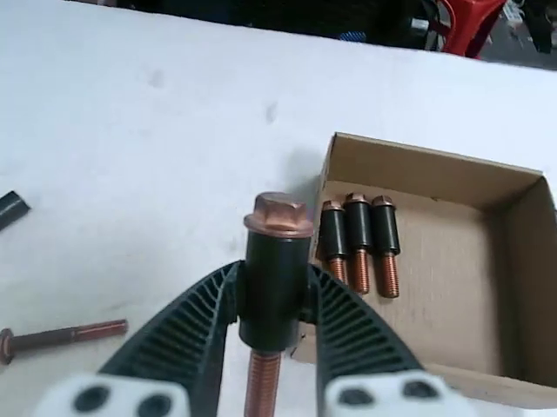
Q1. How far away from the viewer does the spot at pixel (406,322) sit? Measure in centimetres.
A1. about 26.4cm

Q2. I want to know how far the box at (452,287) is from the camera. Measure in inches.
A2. about 11.0in

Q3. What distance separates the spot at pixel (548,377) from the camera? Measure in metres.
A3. about 0.228m

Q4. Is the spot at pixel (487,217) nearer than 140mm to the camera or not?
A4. no

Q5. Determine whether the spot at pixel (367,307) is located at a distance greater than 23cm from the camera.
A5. no

